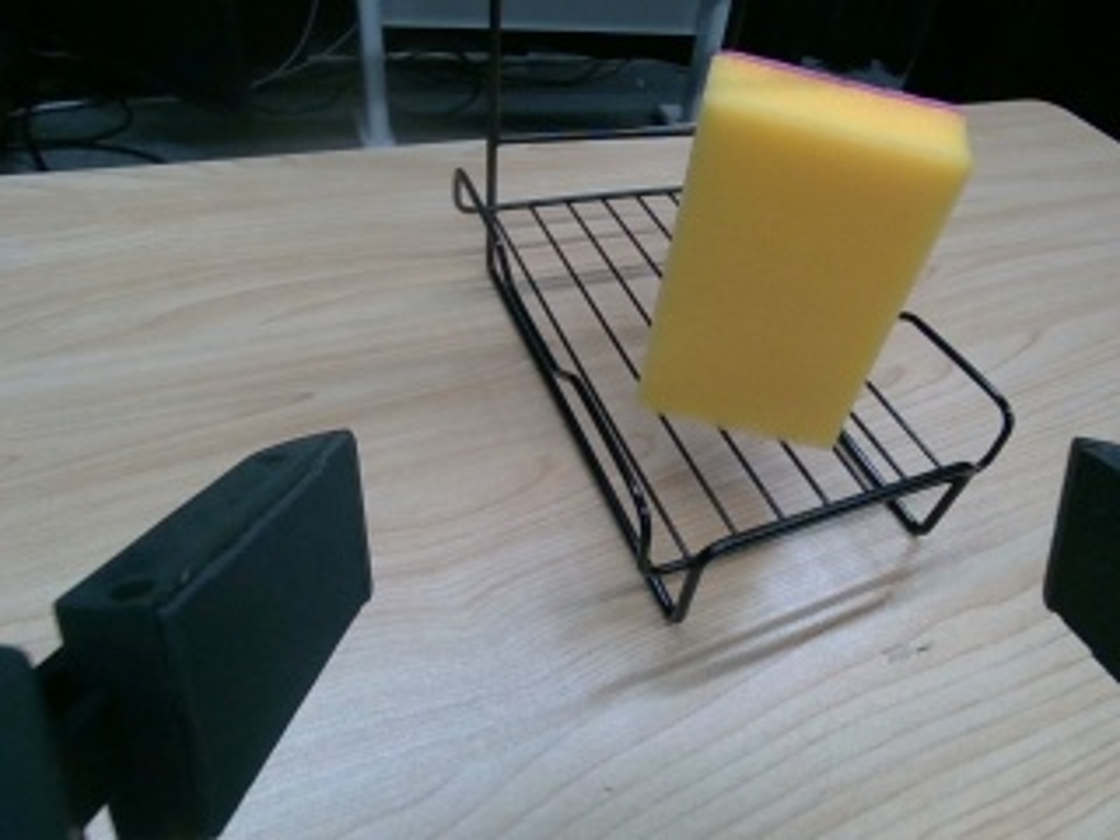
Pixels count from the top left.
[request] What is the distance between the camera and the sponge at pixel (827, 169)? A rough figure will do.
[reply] About 0.19 meters.
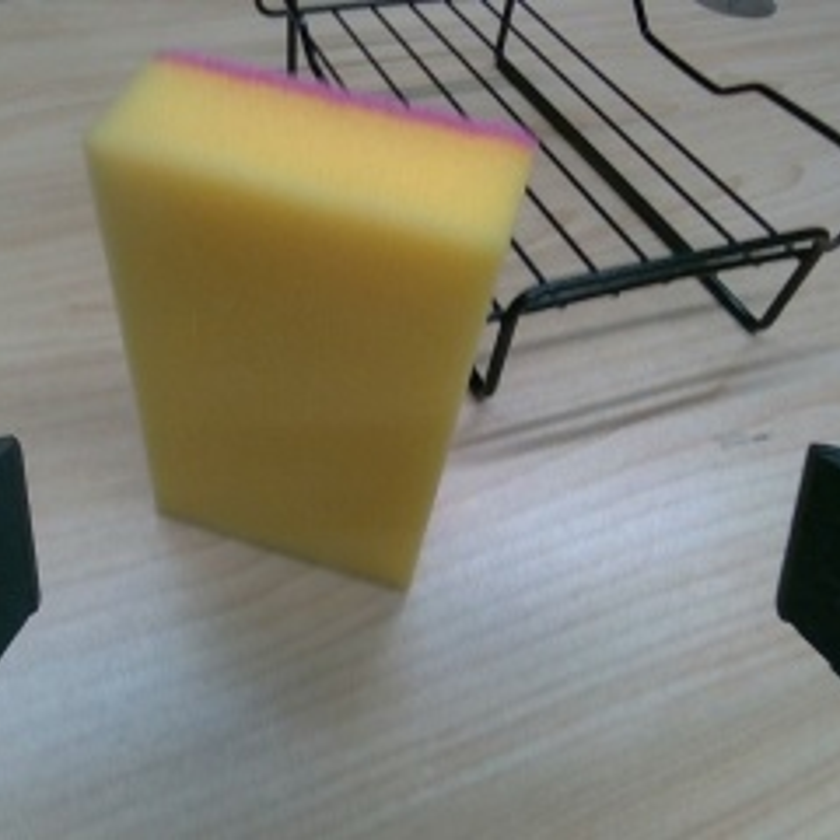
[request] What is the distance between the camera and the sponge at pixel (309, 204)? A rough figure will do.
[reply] About 0.12 meters.
